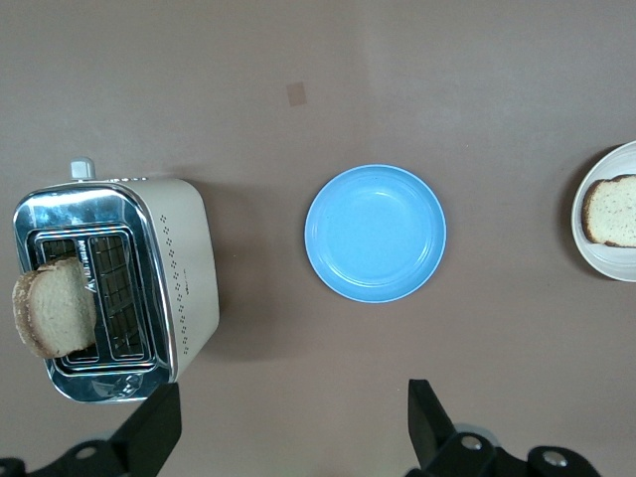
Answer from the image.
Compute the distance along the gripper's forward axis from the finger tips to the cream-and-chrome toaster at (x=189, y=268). Approximately 0.31m.
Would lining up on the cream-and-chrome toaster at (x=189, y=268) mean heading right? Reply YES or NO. NO
